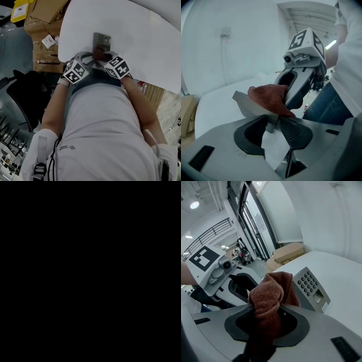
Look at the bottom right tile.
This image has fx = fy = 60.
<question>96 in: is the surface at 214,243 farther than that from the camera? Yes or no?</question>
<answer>yes</answer>
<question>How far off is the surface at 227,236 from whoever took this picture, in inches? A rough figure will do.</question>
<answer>128 in</answer>
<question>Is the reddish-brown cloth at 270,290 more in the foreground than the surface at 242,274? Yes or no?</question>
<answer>yes</answer>
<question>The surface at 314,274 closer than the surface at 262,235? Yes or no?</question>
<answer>yes</answer>
